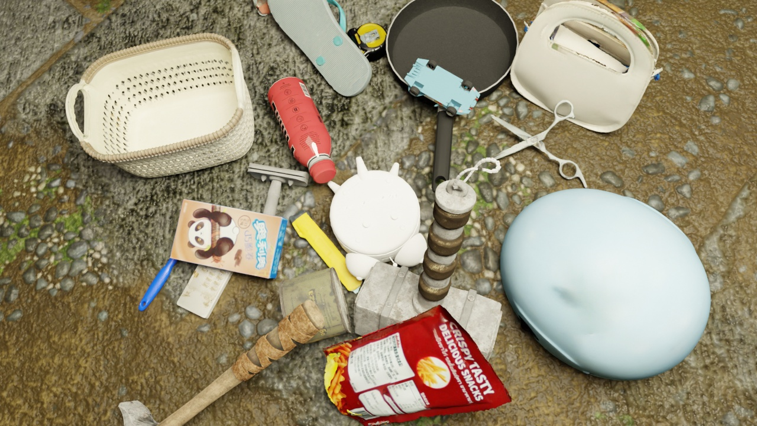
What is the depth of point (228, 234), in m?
0.75
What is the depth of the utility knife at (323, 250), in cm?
78.1
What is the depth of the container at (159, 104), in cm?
80.8
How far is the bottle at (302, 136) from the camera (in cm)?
81.3
